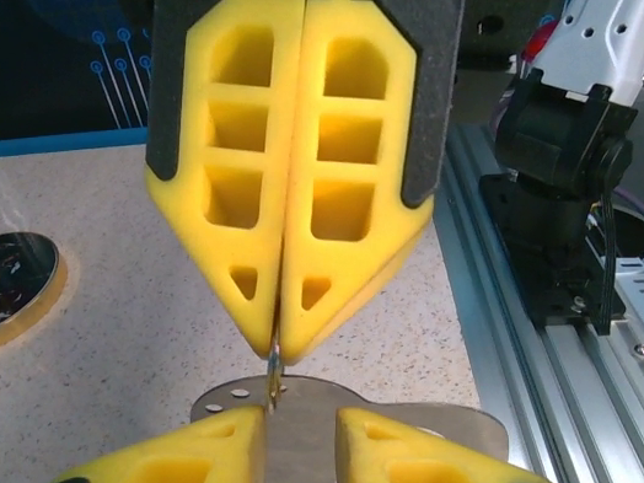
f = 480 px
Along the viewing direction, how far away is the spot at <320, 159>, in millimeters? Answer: The camera sees the spot at <320, 159> at a depth of 90 millimeters.
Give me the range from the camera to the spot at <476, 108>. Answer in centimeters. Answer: Relative to the camera, the spot at <476, 108> sits at a depth of 13.6 centimeters.
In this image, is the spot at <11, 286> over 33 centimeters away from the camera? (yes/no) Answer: yes
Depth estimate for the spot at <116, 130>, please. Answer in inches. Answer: The distance from the camera to the spot at <116, 130> is 28.9 inches.
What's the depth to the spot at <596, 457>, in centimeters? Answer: The depth of the spot at <596, 457> is 30.5 centimeters.
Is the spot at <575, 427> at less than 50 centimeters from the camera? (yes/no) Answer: yes
